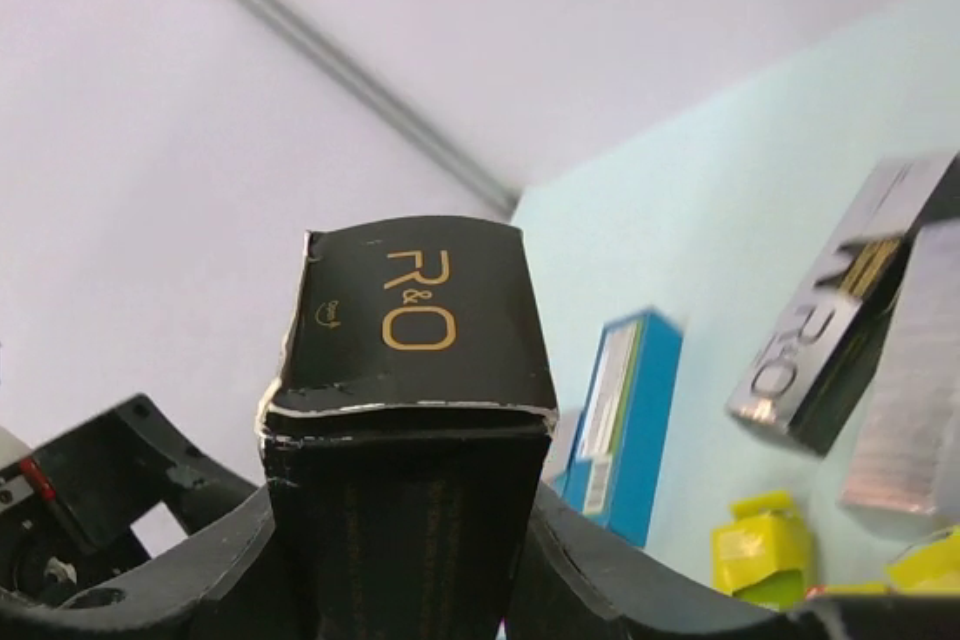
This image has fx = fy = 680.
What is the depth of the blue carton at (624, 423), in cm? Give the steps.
True size ~ 6.1 cm
Edges: (581, 416), (664, 431)
Apparent size = sqrt((664 - 581)**2 + (431 - 416)**2) = 84 px
Distance from the camera = focal length * true size / apparent size = 680 * 6.1 / 84 = 49.4 cm
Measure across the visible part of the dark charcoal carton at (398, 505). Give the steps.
True size ~ 3.7 cm
Edges: (266, 471), (522, 538)
Apparent size = sqrt((522 - 266)**2 + (538 - 471)**2) = 265 px
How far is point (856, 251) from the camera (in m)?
0.39
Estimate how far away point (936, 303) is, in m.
0.34
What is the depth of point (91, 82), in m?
0.76
